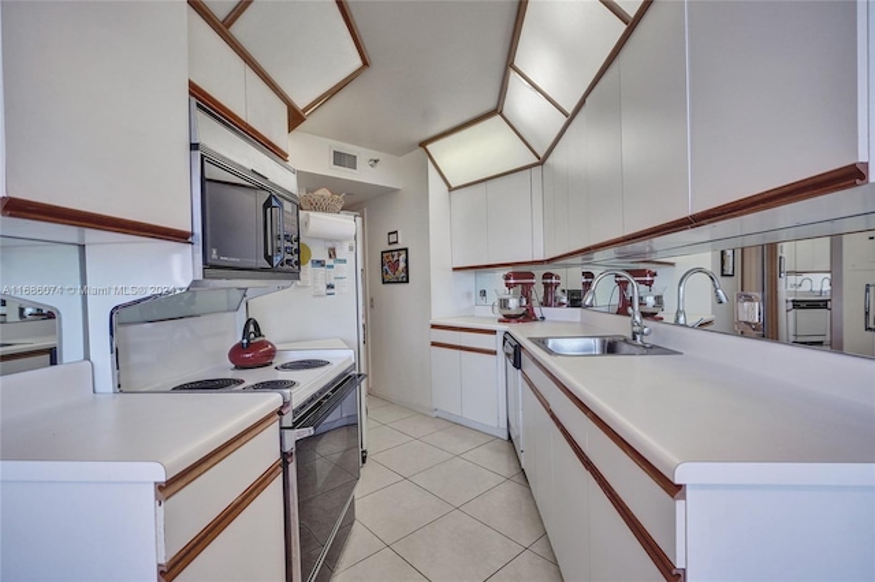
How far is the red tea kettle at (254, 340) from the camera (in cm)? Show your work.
Edge pixels: (251, 317), (251, 369)
Actual span ≈ 24.3 cm
Span in pixels = 369 - 317 = 52 px
Focal length ≈ 370 px
Distance from the camera = focal length × actual span / span in pixels = 370 × 24.3 / 52 = 172.9 cm
